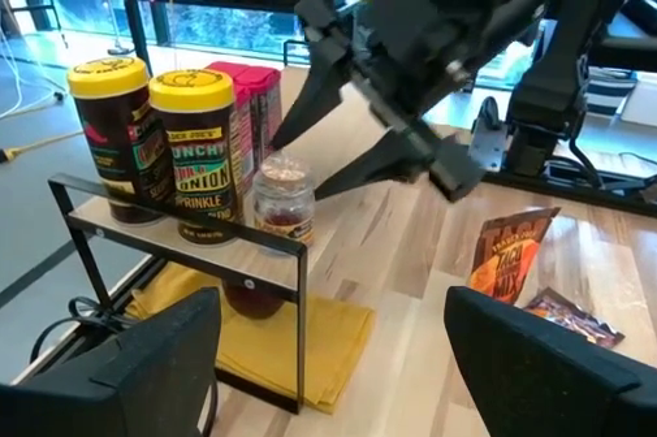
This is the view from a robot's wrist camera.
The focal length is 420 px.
offset to the yellow cloth at (259, 345), gripper frame (inches) = 1.5 left / 6.9 down / 9.6 forward
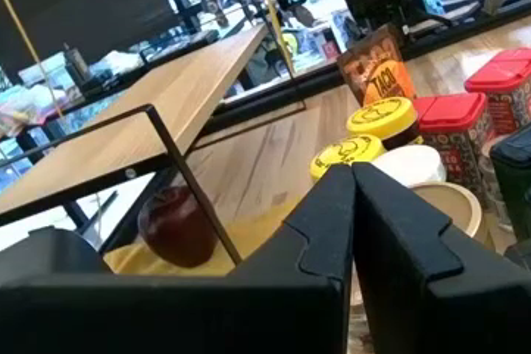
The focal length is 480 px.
offset to the yellow cloth at (130, 259), gripper frame (inches) = 7.2 left / 9.8 down / 11.7 forward
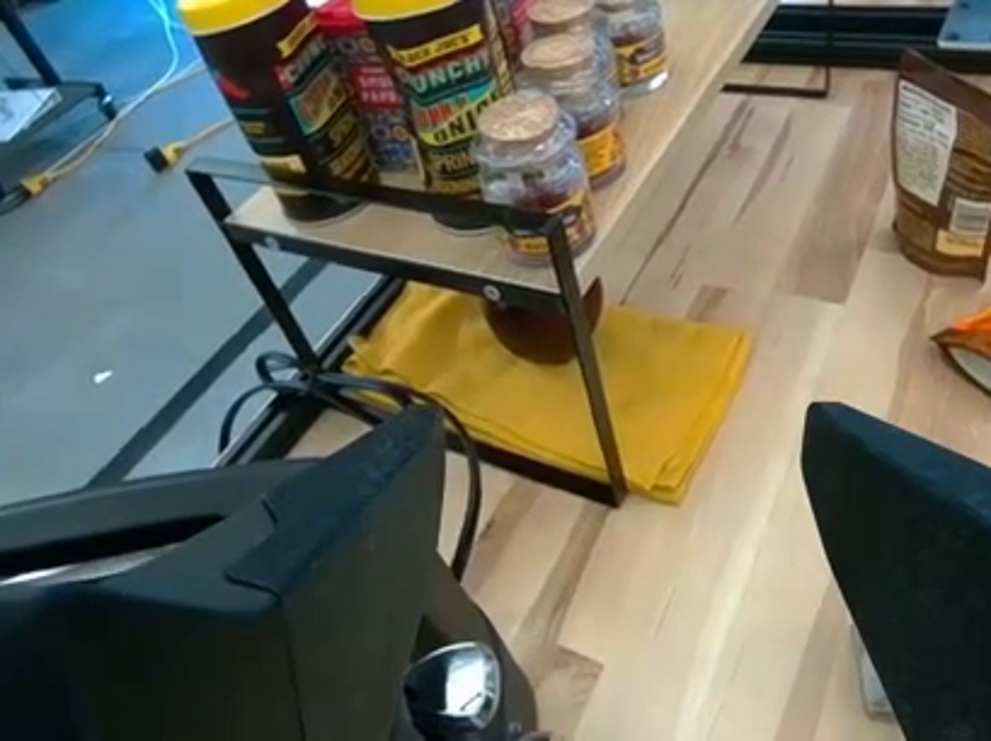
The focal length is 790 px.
offset to the brown pouch at (953, 122), gripper frame (inches) = 8.0 right / 0.4 up / 12.5 forward
